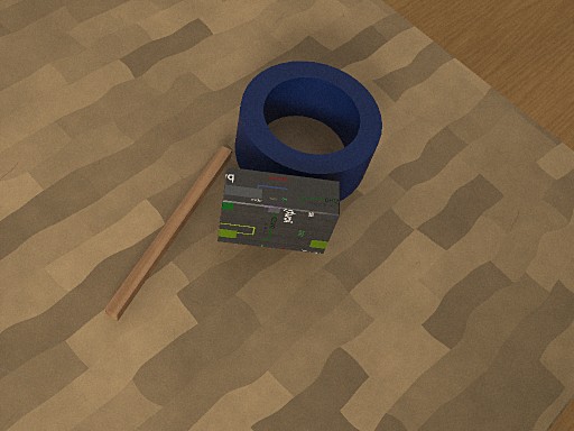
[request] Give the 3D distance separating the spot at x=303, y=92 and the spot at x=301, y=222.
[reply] About 5 in.
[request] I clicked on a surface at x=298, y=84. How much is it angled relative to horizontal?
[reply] About 90 deg.
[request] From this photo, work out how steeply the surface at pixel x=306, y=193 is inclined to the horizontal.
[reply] About 0 deg.
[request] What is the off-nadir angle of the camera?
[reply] About 32 deg.
